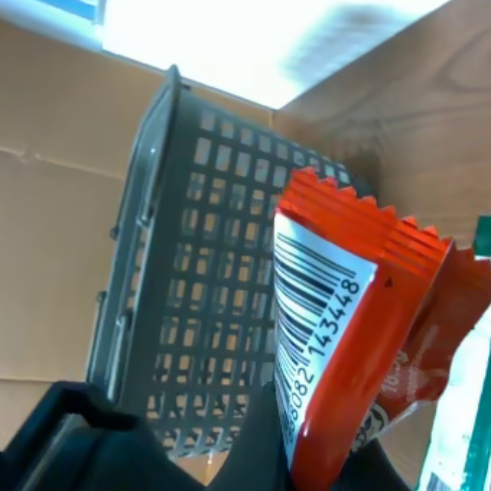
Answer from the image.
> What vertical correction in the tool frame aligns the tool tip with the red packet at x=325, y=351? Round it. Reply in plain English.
The red packet at x=325, y=351 is 3 centimetres up.
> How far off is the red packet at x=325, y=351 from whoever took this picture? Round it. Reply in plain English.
It's 7 centimetres away.
